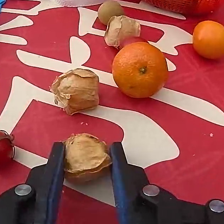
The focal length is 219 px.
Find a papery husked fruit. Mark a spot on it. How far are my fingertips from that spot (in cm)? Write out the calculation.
Where the fingertips would meet: at (89, 152), depth ≈ 12.9 cm
Papery husked fruit: at (86, 156), depth ≈ 10.5 cm
Ahead = object depth - fingertip depth = 10.5 - 12.9 = -2.4 cm
Right of the fingertips ≈ -0.2 cm
Down from the fingertips ≈ -0.5 cm
Total distance = √(ahead² + right² + down²) = √((-2.4)² + (-0.2)² + (-0.5)²) = 2.5 cm
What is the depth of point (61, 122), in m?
0.145
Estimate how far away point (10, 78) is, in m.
0.172
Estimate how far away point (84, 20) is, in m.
0.216
